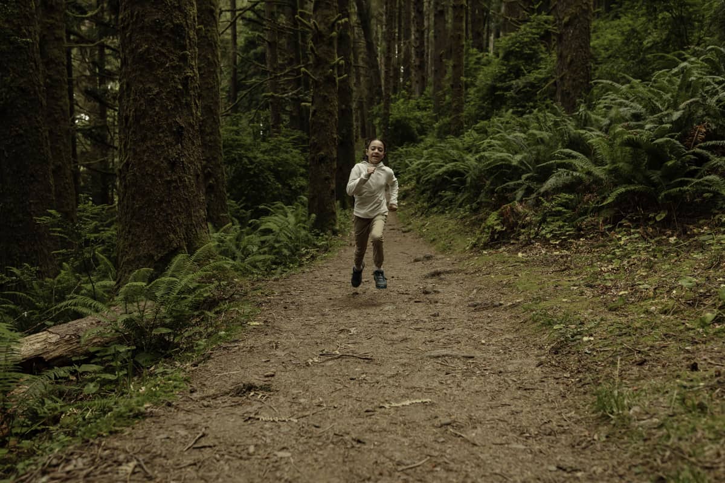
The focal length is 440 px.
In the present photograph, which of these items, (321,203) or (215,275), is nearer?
(215,275)

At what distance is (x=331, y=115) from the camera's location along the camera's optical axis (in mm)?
10766

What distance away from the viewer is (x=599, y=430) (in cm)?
260

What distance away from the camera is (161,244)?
18.0 feet

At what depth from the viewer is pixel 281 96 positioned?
12703 millimetres

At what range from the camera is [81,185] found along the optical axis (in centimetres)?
1812

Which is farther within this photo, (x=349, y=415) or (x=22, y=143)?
(x=22, y=143)

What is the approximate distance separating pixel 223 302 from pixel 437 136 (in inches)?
657

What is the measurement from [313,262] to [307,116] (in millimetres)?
14941

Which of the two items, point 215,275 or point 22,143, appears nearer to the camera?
point 215,275

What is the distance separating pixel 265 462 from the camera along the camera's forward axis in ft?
8.13

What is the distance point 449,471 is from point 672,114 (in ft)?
22.3

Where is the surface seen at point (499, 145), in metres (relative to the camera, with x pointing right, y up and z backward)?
(3.31, 2.31, -10.56)

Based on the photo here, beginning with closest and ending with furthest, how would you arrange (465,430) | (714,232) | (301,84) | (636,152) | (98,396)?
(465,430) → (98,396) → (714,232) → (636,152) → (301,84)

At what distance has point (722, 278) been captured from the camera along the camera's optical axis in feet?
13.4

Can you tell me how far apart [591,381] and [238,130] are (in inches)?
533

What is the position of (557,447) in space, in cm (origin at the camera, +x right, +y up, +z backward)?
(113, -119, -253)

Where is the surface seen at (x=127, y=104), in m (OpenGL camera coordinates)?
(-3.01, 1.76, -5.60)

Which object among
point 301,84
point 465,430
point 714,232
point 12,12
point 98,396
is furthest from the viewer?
point 301,84

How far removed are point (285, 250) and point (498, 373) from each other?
19.0 ft

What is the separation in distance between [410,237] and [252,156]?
5.60 meters

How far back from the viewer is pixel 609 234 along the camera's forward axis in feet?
21.1

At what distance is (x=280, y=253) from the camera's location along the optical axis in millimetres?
8766
